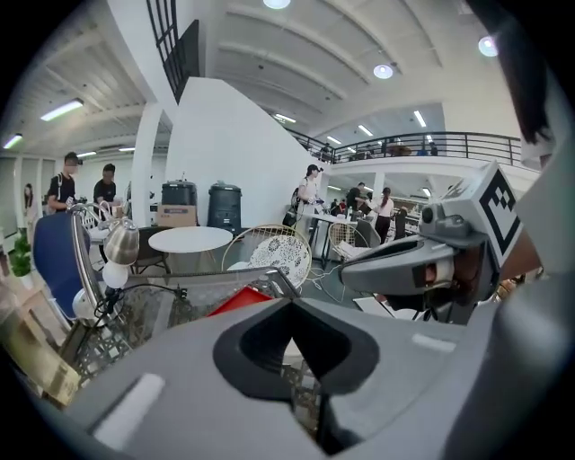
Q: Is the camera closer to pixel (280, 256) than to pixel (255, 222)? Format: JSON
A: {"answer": true}
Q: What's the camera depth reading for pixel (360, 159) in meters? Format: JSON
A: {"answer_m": 4.7}
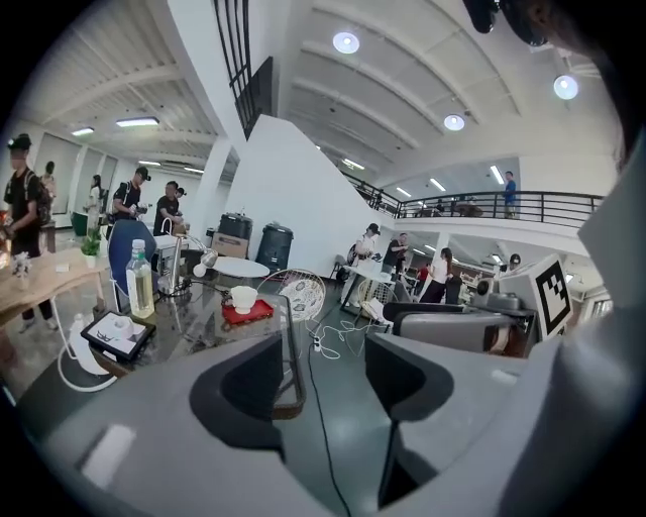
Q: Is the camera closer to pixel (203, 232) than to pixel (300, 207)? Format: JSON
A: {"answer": true}
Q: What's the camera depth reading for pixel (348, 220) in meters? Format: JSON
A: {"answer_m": 3.8}
